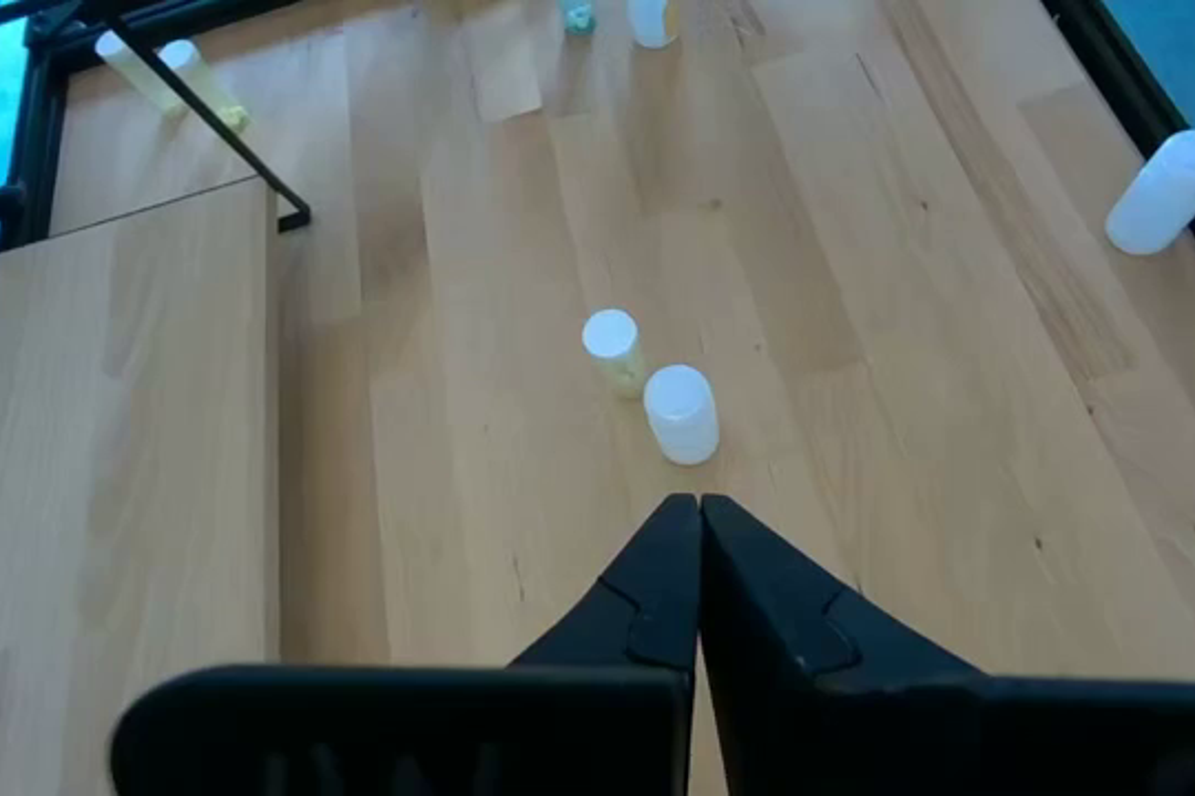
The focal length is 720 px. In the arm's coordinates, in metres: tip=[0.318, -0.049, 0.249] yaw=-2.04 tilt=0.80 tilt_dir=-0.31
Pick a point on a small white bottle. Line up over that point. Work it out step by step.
Small white bottle: pixel (1185, 175)
Going straight down, the gripper lands at: (745, 672)
Error right in the picture ≈ 0.224 m
Error up in the picture ≈ 0.212 m
Picture right, in the arm's axes = (cos(yaw), sin(yaw)) = (cos(-2.04), sin(-2.04)) = (-0.452, -0.892)
Picture up, in the arm's axes = (-sin(yaw), cos(yaw)) = (0.892, -0.452)
Move = error right × picture right + error up × picture up = 0.224 × (-0.452, -0.892) + 0.212 × (0.892, -0.452) = (0.088, -0.296) m
Goal = tip + move = (0.318, -0.049) + (0.088, -0.296) = (0.406, -0.345) m
Length of the move = √(0.088² + (-0.296)²) = 0.309 m
Lined up before moving (within 0.02 m)? 0.309 ≥ 0.02, so no
